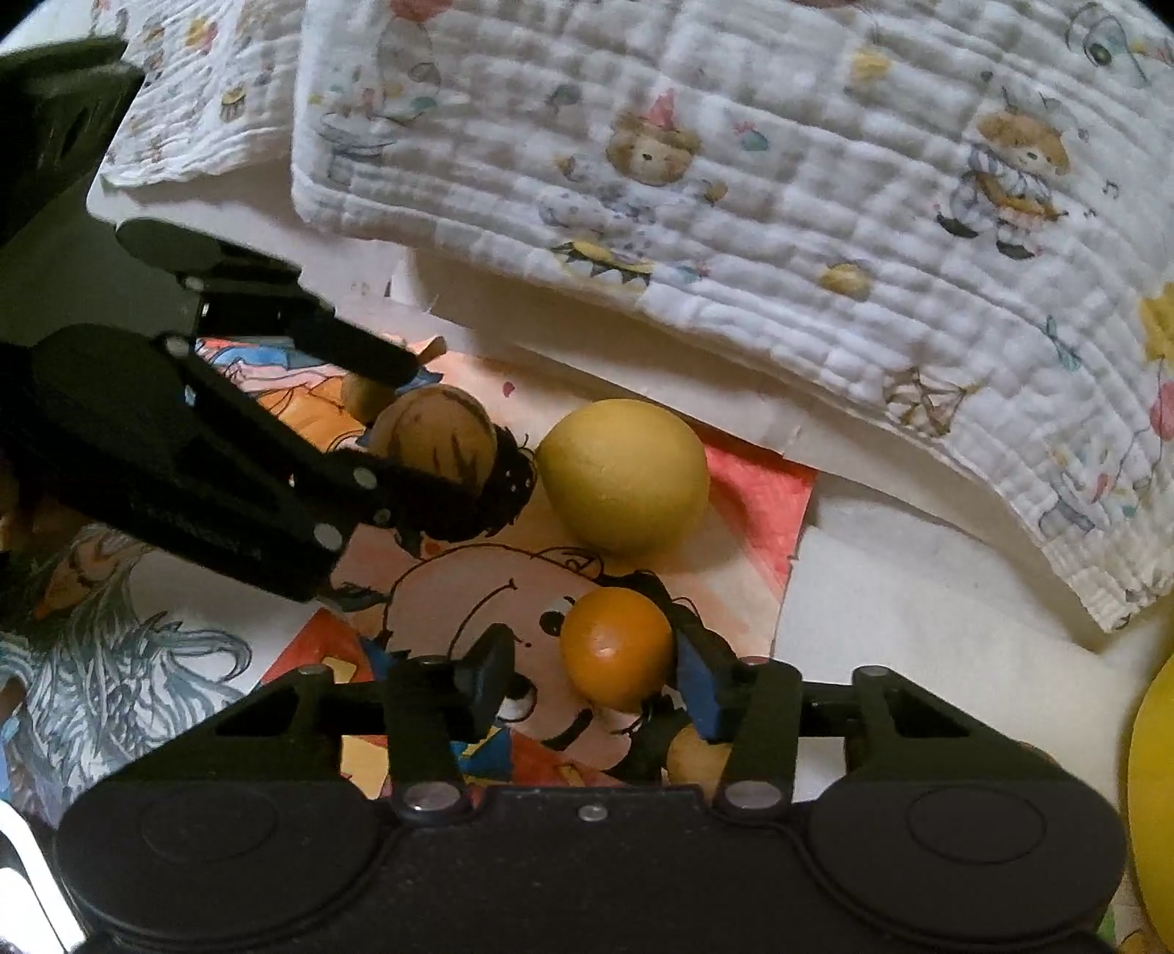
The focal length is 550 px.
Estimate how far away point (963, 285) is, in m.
0.14
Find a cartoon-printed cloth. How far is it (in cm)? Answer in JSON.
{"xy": [910, 210], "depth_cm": 13.5}
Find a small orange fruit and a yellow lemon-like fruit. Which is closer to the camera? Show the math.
Small orange fruit: pixel (617, 641), depth: about 14.7 cm
Yellow lemon-like fruit: pixel (621, 468), depth: about 18.3 cm
Compare the depths: 14.7 < 18.3
Closer: small orange fruit
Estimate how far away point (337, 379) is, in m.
0.26
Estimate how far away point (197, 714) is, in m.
0.12
